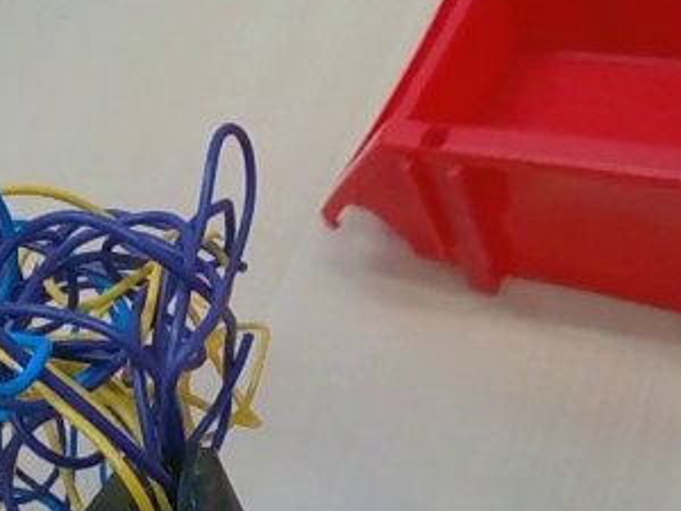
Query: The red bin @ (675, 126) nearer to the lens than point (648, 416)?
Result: No.
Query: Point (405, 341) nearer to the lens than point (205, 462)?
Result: No.
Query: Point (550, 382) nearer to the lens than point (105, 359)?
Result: No.
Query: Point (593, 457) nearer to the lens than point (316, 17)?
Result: Yes.
